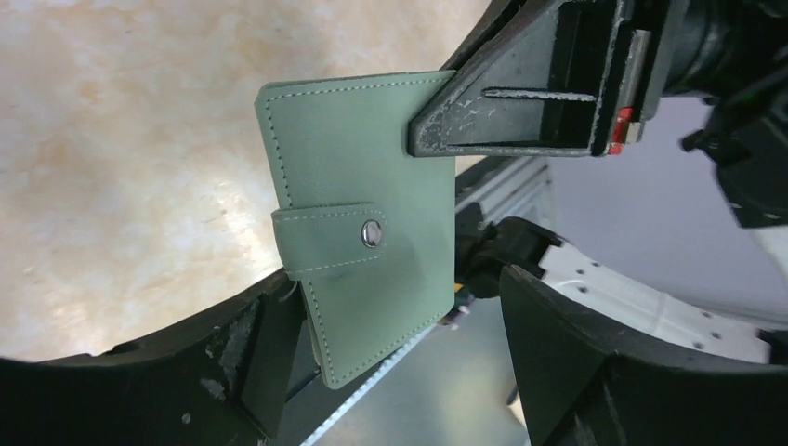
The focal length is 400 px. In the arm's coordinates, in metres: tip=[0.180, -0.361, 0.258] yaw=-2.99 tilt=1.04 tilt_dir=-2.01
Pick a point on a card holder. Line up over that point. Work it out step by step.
Card holder: at (358, 232)
Spot straight below the gripper: (194, 231)
Error right in the image ≈ -0.015 m (measured parallel to the ground, though from here the point appears right of the landing spot)
Error up in the image ≈ 0.015 m
Image right, in the arm's axes = (cos(yaw), sin(yaw)) = (cos(-2.99), sin(-2.99)) = (-0.989, -0.151)
Image up, in the arm's axes = (-sin(yaw), cos(yaw)) = (0.151, -0.989)
Move = error right · image right + error up · image up = -0.015 · (-0.989, -0.151) + 0.015 · (0.151, -0.989) = (0.017, -0.013) m
Target = tip + move = (0.180, -0.361) + (0.017, -0.013) = (0.197, -0.374) m
Length of the move = √(0.017² + (-0.013)²) = 0.021 m
Already lined up (within 0.02 m)? 0.021 ≥ 0.02, so no
